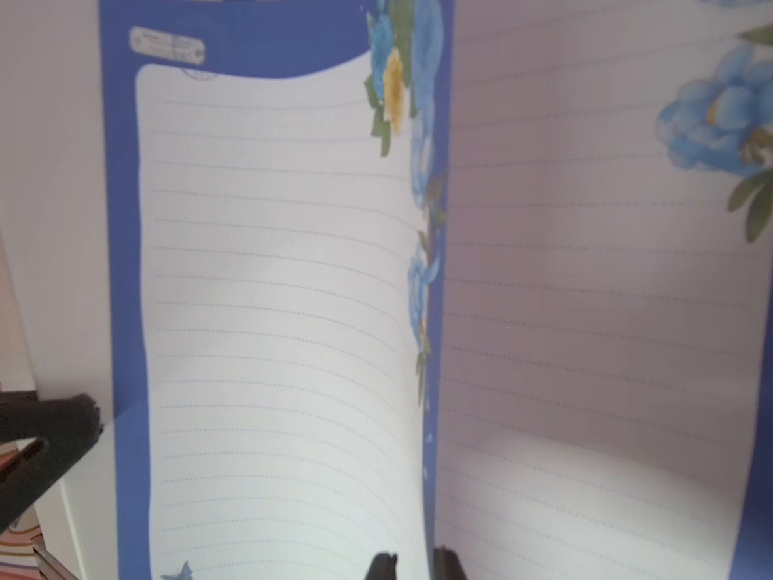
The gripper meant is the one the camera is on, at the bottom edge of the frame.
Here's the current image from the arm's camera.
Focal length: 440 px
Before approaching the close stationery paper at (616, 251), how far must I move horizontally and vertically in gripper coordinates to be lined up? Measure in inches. Move the gripper 1.8in to the right and 2.2in up.
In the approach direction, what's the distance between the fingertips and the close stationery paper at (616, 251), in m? That'd be 0.037m.
